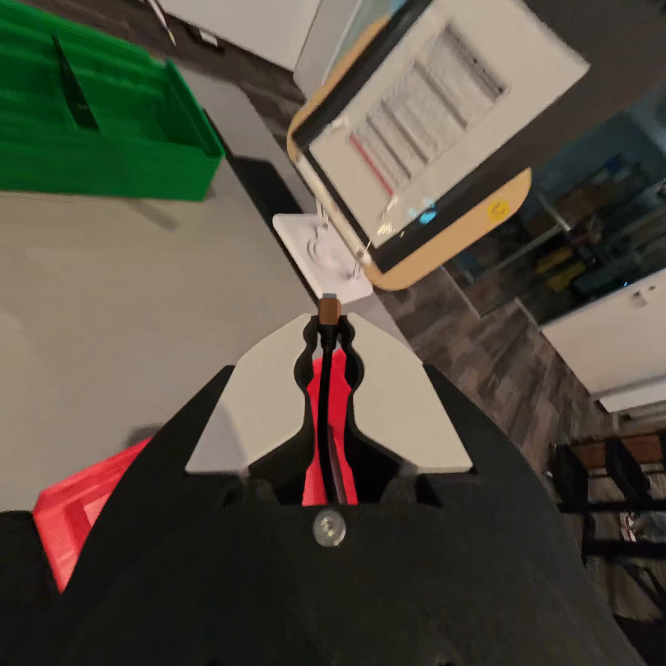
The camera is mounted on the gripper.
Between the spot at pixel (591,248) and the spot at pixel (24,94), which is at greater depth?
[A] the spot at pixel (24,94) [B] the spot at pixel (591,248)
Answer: B
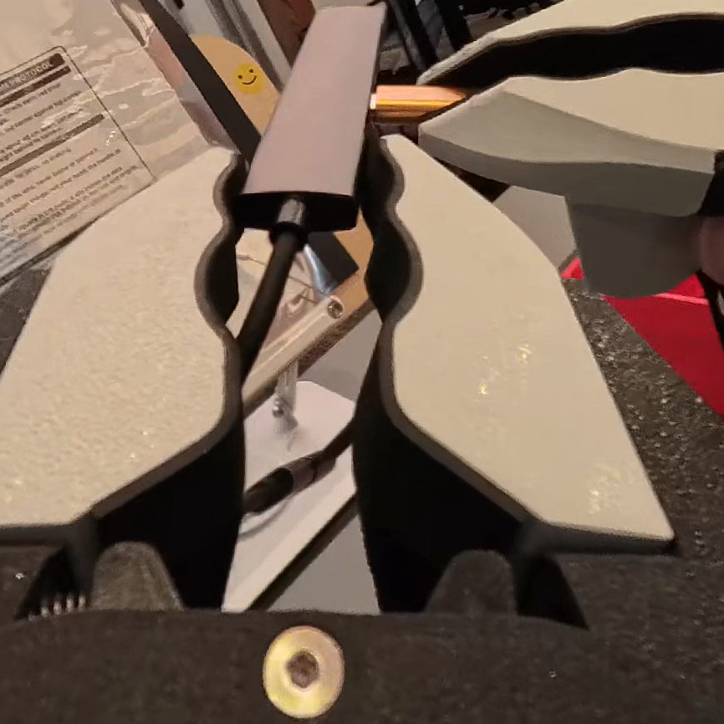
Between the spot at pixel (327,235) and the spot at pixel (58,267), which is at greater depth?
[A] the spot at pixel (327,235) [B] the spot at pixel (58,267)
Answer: A
